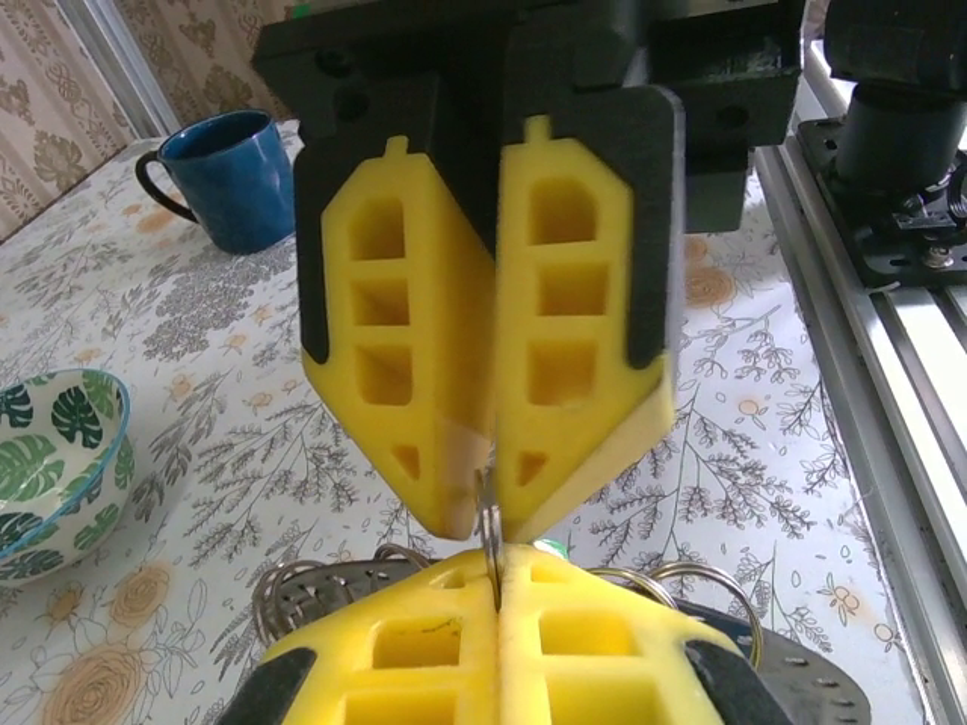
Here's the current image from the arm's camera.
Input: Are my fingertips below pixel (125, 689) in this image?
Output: No
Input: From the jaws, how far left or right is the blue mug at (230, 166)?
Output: 191mm to the left
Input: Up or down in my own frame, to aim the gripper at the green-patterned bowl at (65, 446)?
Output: Down
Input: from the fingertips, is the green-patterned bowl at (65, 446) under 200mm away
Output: No
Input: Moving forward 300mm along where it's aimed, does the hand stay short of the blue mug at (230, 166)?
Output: Yes
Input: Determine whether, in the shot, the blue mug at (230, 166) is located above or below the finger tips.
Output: Above
